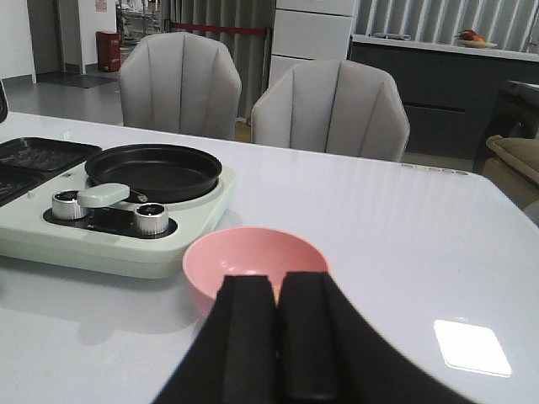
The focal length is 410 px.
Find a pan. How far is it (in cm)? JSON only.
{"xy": [162, 172], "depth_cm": 56.1}
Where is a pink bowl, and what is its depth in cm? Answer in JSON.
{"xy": [272, 252], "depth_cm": 42.6}
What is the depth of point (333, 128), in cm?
133.1
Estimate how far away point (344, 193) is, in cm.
70.8
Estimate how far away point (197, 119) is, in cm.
178.6
